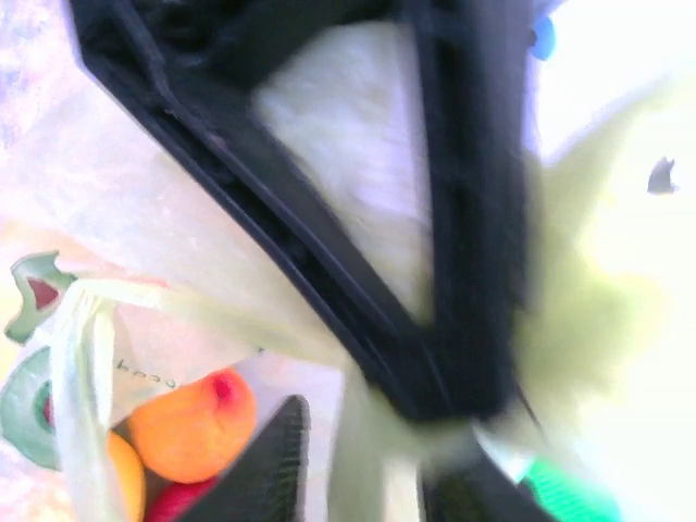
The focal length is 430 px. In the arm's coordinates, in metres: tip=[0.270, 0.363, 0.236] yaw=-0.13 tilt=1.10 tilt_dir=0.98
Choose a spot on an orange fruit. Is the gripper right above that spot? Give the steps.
Orange fruit: at (191, 430)
Where the gripper would land: (117, 450)
Offset right in the image ~ 0.027 m
Offset up in the image ~ 0.011 m
Image right, in the arm's axes = (cos(yaw), sin(yaw)) = (cos(-0.13), sin(-0.13)) = (0.992, -0.130)
Image up, in the arm's axes = (-sin(yaw), cos(yaw)) = (0.130, 0.992)
Move = offset right * image right + offset up * image up = 0.027 * (0.992, -0.130) + 0.011 * (0.130, 0.992) = (0.028, 0.007) m
Goal = tip + move = (0.270, 0.363) + (0.028, 0.007) = (0.298, 0.370) m
Length of the move = sqrt(0.028**2 + 0.007**2) = 0.029 m
Lined up (within 0.02 m)? 0.029 >= 0.02, so no
